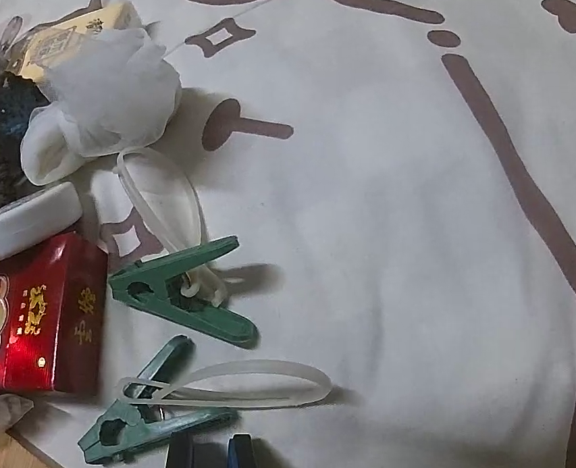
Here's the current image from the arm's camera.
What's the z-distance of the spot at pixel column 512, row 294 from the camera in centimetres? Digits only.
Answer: 11.1
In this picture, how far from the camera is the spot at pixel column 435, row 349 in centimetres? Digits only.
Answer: 11.0
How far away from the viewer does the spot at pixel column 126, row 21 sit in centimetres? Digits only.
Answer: 18.1
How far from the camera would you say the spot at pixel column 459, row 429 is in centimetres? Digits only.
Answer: 10.0
